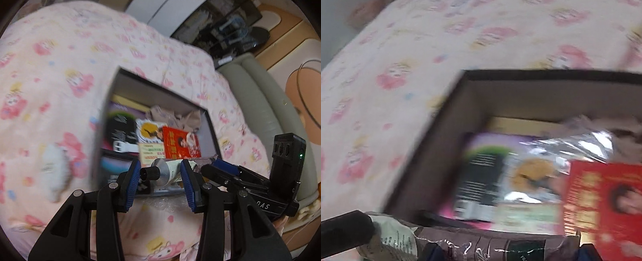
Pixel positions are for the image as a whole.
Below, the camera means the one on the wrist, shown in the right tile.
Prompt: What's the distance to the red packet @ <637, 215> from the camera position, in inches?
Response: 7.2 inches

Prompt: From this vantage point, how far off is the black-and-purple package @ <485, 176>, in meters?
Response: 0.279 meters

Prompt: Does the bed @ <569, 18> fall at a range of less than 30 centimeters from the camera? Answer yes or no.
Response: No

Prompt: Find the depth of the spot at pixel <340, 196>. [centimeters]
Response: 41.7 centimeters

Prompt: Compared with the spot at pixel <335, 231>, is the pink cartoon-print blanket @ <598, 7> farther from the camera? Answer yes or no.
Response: Yes

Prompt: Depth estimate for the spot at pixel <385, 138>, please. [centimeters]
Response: 46.0 centimeters

